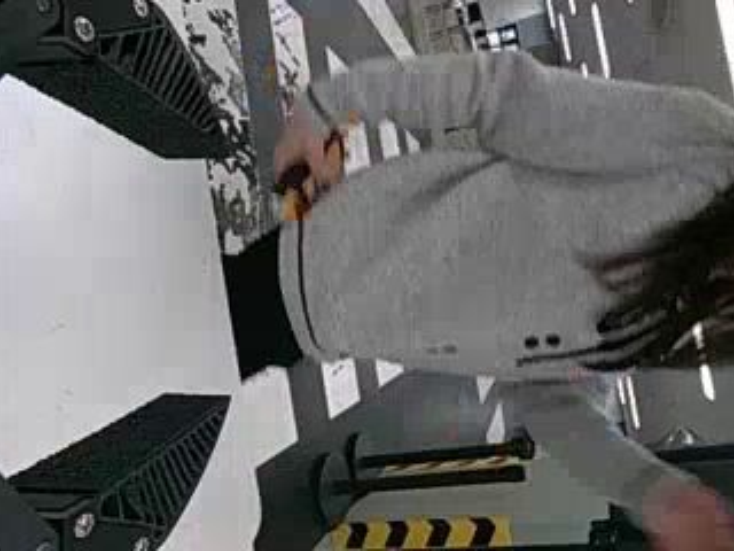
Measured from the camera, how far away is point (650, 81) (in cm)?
565.3

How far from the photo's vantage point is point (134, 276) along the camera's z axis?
48.0cm

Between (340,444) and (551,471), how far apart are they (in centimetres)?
108.6

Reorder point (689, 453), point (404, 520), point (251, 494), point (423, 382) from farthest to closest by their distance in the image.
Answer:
1. point (423, 382)
2. point (404, 520)
3. point (689, 453)
4. point (251, 494)

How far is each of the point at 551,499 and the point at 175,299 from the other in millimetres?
2223

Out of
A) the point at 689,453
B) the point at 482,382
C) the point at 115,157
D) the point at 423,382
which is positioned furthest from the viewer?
the point at 482,382

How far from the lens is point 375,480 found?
86.97 inches

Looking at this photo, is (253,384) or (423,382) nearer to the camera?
(253,384)

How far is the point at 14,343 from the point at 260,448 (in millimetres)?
1634

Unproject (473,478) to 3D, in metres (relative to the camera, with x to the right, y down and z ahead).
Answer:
(0.447, 0.848, 2.051)

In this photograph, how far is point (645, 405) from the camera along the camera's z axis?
9648 mm

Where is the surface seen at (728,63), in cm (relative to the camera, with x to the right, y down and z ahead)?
(274.9, -161.9, 356.5)

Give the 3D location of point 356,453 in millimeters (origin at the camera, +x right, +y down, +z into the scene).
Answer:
(-49, 930, 2615)

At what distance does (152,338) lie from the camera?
1.599 feet

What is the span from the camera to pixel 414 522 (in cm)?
215.3

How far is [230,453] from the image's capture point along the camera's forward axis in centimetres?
56.1

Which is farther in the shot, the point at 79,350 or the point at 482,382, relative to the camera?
the point at 482,382

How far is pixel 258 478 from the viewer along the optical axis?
1849 mm

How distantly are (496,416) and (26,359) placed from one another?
7.895 meters

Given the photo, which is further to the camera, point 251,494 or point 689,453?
point 689,453

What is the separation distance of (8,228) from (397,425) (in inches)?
124.83

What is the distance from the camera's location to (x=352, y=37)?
12.667ft

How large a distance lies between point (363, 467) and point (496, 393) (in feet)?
19.558
